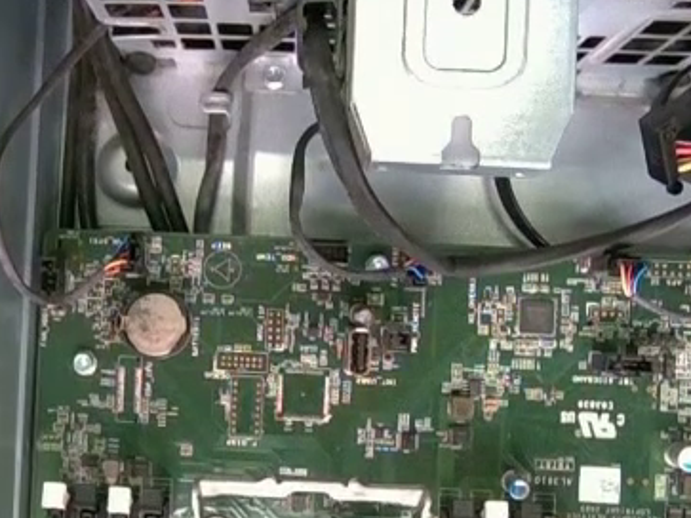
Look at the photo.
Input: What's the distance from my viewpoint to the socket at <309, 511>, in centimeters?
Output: 24.0 cm
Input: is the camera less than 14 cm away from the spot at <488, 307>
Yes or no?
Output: no
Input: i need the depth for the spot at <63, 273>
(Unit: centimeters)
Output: 23.9 cm
